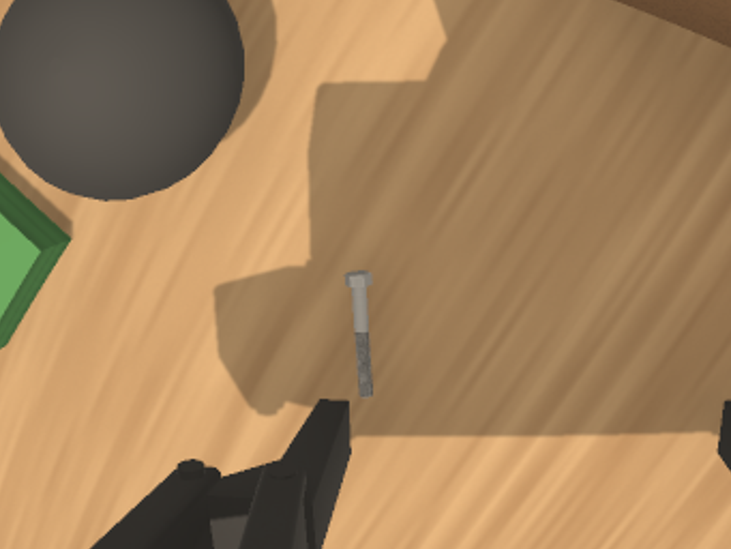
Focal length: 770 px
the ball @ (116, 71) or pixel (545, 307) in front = the ball @ (116, 71)
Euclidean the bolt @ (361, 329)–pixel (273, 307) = 2 centimeters
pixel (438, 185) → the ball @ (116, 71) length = 7 centimeters
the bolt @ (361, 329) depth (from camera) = 15 centimeters
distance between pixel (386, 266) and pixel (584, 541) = 8 centimeters
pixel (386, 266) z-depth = 15 centimeters
